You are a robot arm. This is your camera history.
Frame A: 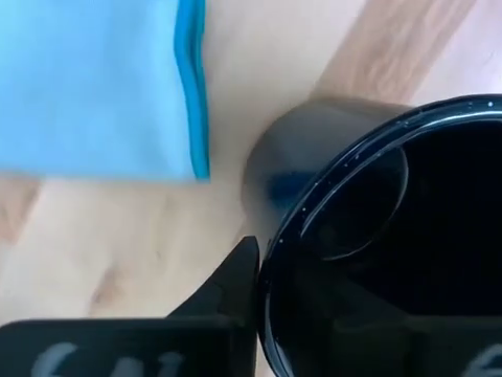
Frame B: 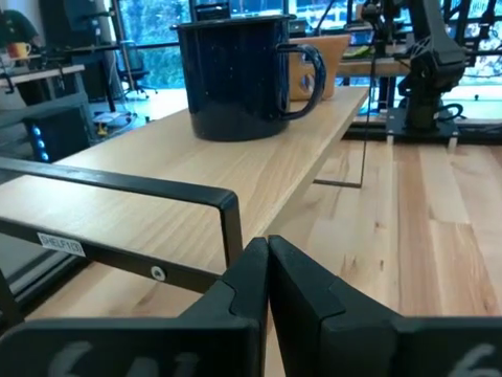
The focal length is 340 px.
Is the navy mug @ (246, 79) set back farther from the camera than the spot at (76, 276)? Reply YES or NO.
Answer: NO.
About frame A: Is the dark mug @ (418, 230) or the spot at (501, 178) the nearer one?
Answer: The spot at (501, 178).
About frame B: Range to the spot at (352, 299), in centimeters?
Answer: 6.6 centimeters.
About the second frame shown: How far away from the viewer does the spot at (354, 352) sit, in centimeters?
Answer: 4.7 centimeters.
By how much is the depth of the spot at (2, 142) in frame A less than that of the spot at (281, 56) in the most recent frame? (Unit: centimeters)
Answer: 14.1 centimeters.
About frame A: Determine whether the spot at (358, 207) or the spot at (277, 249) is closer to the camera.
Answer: The spot at (277, 249).
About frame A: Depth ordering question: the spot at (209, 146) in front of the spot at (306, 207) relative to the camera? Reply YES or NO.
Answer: NO.
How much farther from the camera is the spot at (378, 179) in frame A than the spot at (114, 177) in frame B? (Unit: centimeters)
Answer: 2.8 centimeters.
